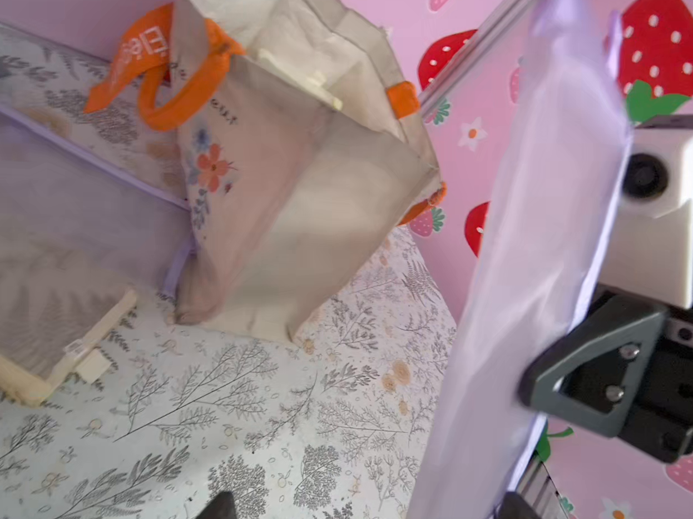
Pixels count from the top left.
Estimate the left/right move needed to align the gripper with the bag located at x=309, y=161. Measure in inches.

left: 1.9

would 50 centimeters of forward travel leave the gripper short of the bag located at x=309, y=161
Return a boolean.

false

